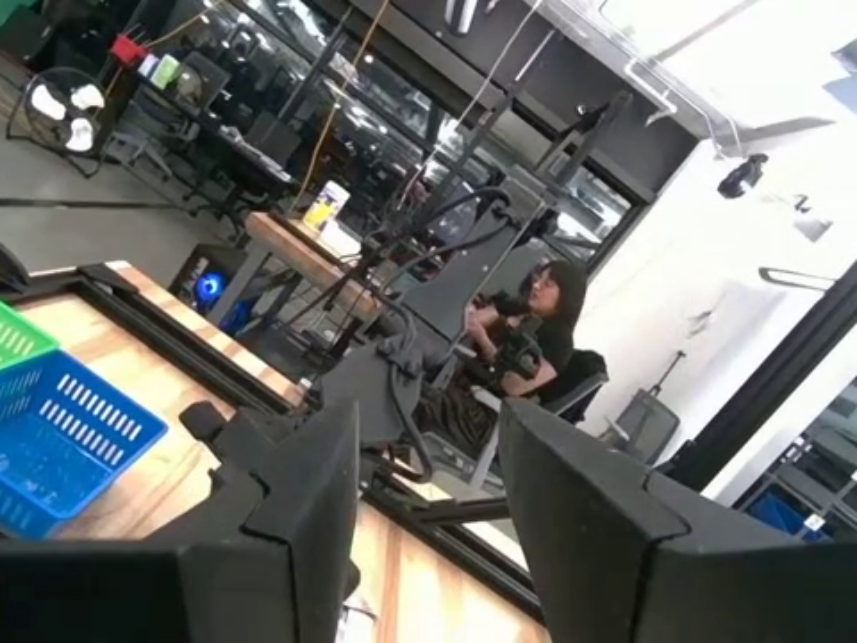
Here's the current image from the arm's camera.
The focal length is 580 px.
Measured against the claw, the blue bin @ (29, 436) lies left.
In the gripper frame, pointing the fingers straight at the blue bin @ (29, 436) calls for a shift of 0.283 metres to the left and 0.176 metres down.
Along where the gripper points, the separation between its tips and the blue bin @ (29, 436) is 0.291 metres.
